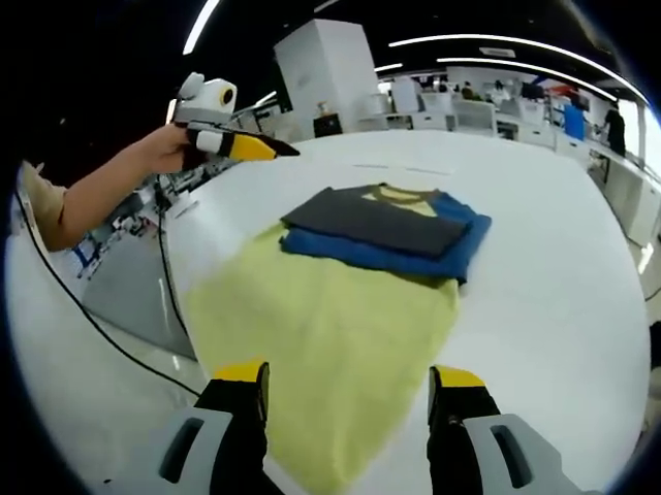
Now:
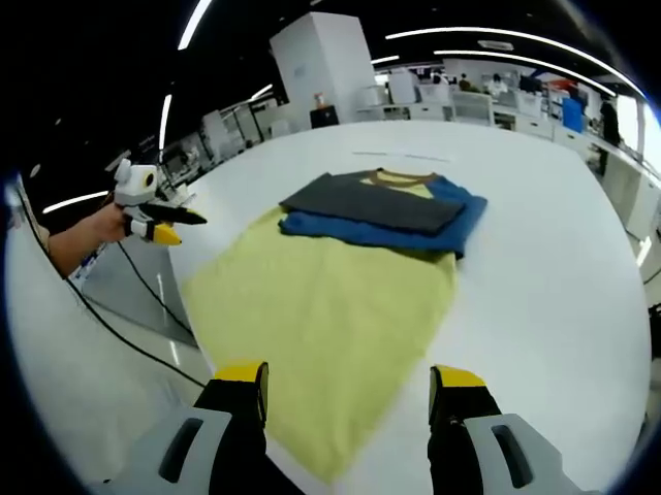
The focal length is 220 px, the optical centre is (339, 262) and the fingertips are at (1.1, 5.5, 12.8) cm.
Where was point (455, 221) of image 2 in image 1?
[459, 243]
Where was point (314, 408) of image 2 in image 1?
[312, 429]
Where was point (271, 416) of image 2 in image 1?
[271, 422]
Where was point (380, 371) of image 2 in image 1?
[379, 396]
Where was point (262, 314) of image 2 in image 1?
[262, 333]
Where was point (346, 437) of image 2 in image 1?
[345, 457]
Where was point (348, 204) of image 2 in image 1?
[350, 222]
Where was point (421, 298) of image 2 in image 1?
[422, 325]
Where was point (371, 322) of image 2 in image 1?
[370, 348]
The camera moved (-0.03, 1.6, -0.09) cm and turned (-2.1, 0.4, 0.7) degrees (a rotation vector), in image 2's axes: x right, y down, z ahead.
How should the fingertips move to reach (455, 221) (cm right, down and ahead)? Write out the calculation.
In image 1: (459, 243)
Lens distortion: too large to triangulate
Depth ≈ 23.5 cm
Right of the camera ≈ 14.0 cm
Down from the camera ≈ -5.0 cm
From the fingertips = (right, down, depth) - fingertips = (14.0, -5.0, 23.5) - (1.1, 5.5, 12.8) = (12.9, -10.5, 10.7) cm
If I closed now, would that point be between the fingertips? no
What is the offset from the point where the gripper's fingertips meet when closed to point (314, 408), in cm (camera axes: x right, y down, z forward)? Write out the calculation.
In image 1: (312, 429)
Lens distortion: too large to triangulate
Depth ≈ 13.5 cm
Right of the camera ≈ -1.9 cm
Down from the camera ≈ 10.8 cm
From the fingertips = (right, down, depth) - fingertips = (-1.9, 10.8, 13.5) - (1.1, 5.5, 12.8) = (-3.0, 5.3, 0.7) cm
If I closed now, would that point be between the fingertips? no
